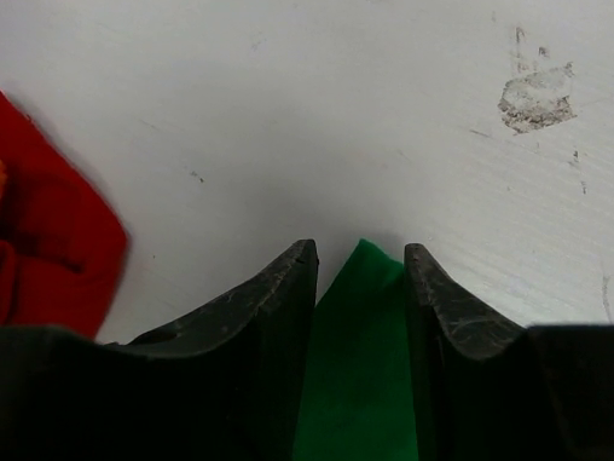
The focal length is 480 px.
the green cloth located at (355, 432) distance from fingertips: 5.9 centimeters.
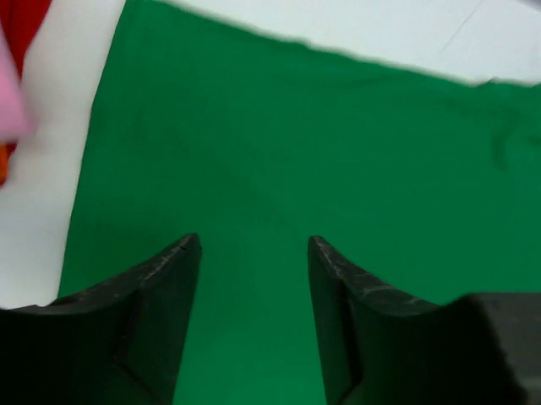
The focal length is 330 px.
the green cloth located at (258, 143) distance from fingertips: 16.9 centimeters.
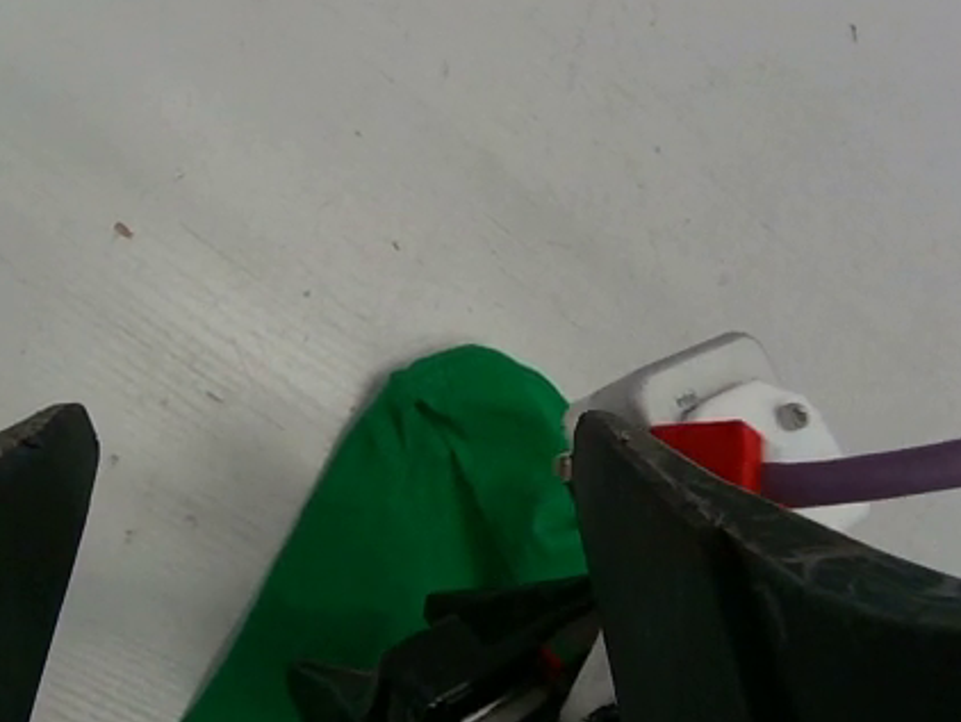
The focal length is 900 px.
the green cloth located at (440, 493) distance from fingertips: 20.6 centimeters.
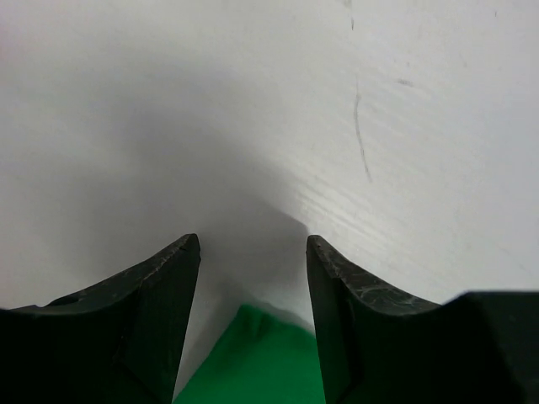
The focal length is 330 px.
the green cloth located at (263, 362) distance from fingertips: 6.2 centimeters.
